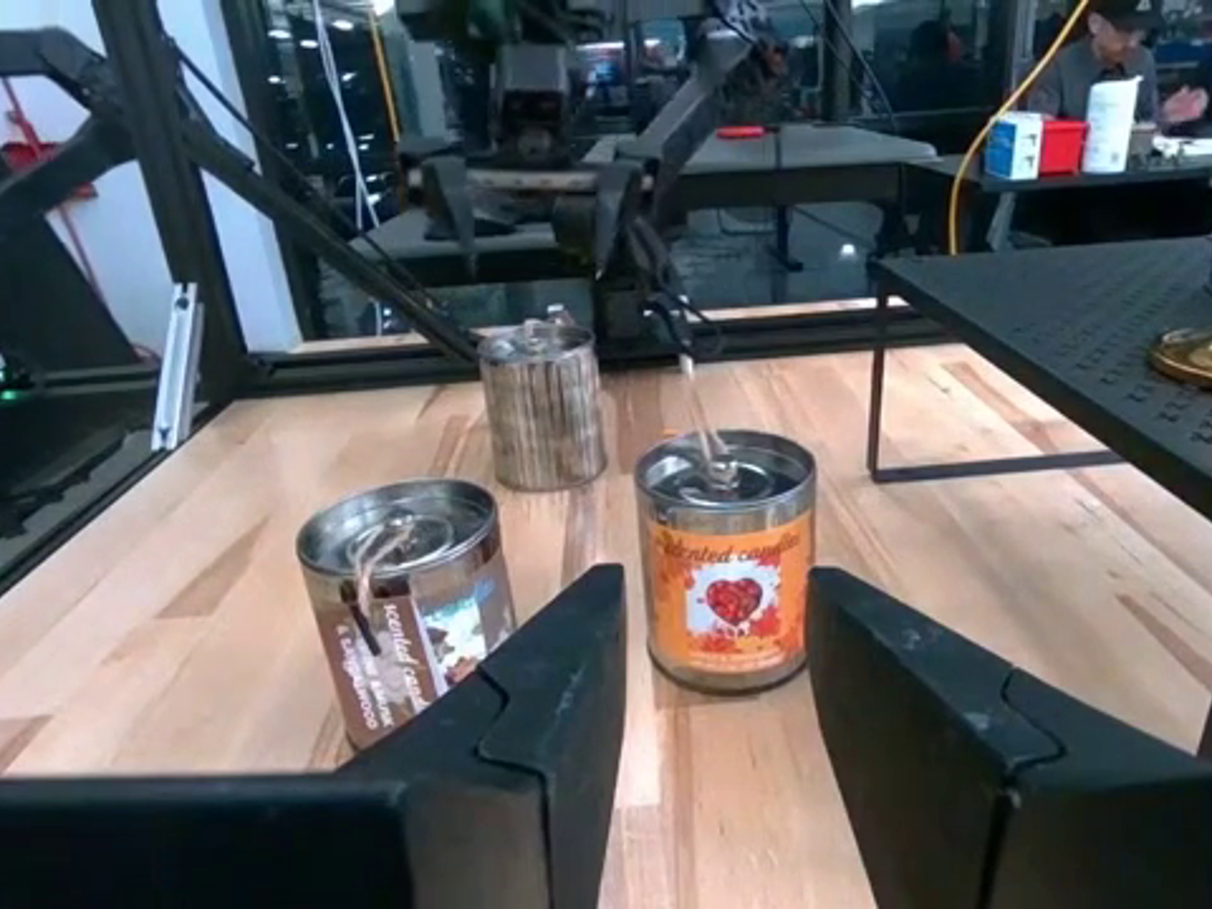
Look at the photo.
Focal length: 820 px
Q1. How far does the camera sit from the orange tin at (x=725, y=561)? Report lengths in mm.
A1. 325 millimeters.

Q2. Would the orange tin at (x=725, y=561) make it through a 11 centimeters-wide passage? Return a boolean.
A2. True

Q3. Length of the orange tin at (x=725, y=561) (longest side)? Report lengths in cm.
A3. 11.4 centimeters.

